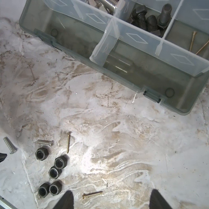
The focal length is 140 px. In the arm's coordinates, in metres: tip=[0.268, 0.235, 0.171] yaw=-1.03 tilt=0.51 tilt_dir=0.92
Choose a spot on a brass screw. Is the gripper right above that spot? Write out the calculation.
Brass screw: at (92, 194)
Spot straight below the gripper: (127, 150)
Error right in the image ≈ -0.066 m
Error up in the image ≈ -0.081 m
Image right, in the arm's axes = (cos(yaw), sin(yaw)) = (cos(-1.03), sin(-1.03)) = (0.515, -0.857)
Image up, in the arm's axes = (-sin(yaw), cos(yaw)) = (0.857, 0.515)
Move = error right × image right + error up × image up = -0.066 × (0.515, -0.857) + (-0.081) × (0.857, 0.515) = (-0.103, 0.015) m
Target = tip + move = (0.268, 0.235) + (-0.103, 0.015) = (0.165, 0.250) m
Length of the move = √((-0.103)² + 0.015²) = 0.104 m
Lined up (within 0.02 m)? 0.104 ≥ 0.02, so no
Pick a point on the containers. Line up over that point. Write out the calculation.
Containers: at (130, 52)
Spot straight below the gripper: (127, 150)
Error right in the image ≈ 0.006 m
Error up in the image ≈ 0.162 m
Image right, in the arm's axes = (cos(yaw), sin(yaw)) = (cos(-1.03), sin(-1.03)) = (0.515, -0.857)
Image up, in the arm's axes = (-sin(yaw), cos(yaw)) = (0.857, 0.515)
Move = error right × image right + error up × image up = 0.006 × (0.515, -0.857) + 0.162 × (0.857, 0.515) = (0.142, 0.078) m
Target = tip + move = (0.268, 0.235) + (0.142, 0.078) = (0.410, 0.313) m
Length of the move = √(0.142² + 0.078²) = 0.162 m
Lined up already (within 0.02 m)? 0.162 ≥ 0.02, so no
